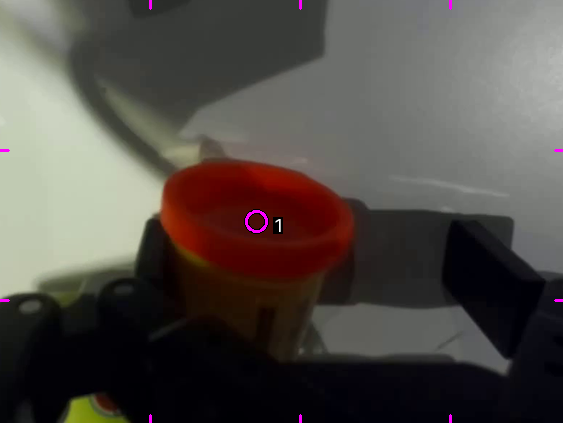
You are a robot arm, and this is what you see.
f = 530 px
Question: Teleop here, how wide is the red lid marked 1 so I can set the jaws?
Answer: 2.0 inches.

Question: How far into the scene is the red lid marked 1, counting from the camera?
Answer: 5.8 inches.

